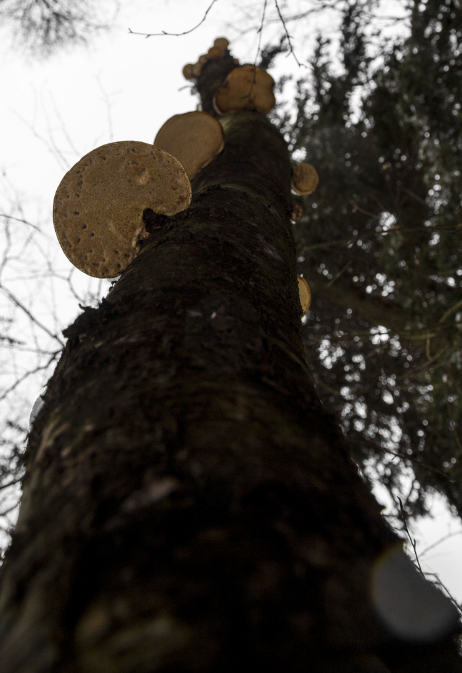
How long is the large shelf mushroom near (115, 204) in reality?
~150 mm.
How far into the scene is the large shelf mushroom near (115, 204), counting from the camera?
~500 mm.
